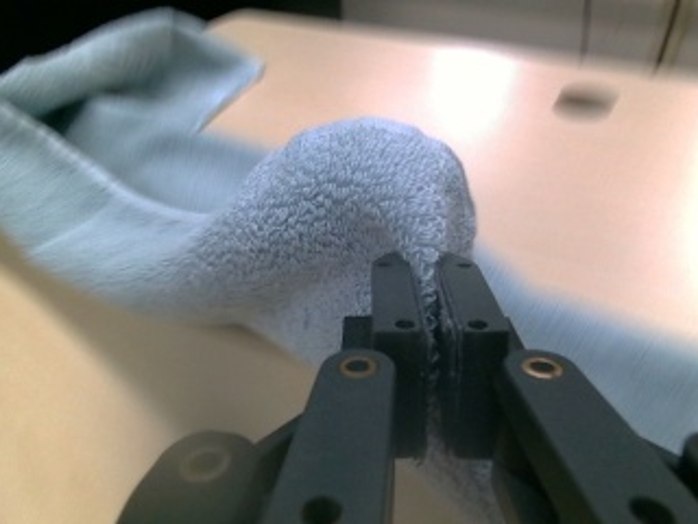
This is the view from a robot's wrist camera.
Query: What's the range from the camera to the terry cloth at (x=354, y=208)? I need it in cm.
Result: 13.5
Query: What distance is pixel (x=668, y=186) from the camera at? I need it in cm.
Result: 30.4
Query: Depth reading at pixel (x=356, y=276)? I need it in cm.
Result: 14.8
